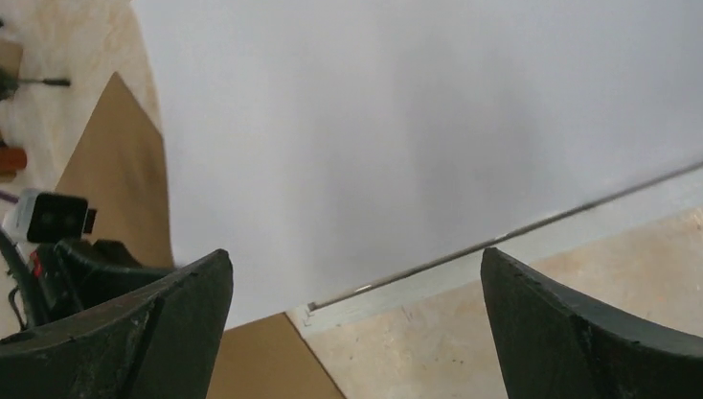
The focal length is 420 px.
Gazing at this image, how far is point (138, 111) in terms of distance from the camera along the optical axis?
0.43 m

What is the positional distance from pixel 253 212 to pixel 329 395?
169 mm

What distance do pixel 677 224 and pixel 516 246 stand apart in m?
0.09

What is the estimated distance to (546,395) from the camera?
9.4 cm

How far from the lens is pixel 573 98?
0.786 feet

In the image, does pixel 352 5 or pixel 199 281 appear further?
pixel 352 5

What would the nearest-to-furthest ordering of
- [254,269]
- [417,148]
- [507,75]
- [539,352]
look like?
[539,352], [507,75], [417,148], [254,269]

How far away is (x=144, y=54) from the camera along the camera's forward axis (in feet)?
1.37

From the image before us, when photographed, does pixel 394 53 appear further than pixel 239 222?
No

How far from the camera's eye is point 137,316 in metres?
0.09

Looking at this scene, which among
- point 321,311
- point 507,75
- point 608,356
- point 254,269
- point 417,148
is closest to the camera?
point 608,356

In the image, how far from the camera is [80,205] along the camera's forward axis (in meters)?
0.36

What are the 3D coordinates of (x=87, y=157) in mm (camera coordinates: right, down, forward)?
(-302, -48, 483)

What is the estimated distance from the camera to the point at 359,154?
31.2 cm

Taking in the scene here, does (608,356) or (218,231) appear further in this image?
(218,231)

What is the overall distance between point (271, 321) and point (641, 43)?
0.34 meters

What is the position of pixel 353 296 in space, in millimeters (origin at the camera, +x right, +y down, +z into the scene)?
(2, 76, 326)

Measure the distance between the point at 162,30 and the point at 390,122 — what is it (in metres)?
0.26

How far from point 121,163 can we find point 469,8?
0.39 m

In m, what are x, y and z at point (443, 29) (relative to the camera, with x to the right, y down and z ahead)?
(0.062, -0.113, 0.272)

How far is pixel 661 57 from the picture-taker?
0.22m

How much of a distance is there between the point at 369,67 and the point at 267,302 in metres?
0.21

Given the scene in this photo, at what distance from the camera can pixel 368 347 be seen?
32.6 cm
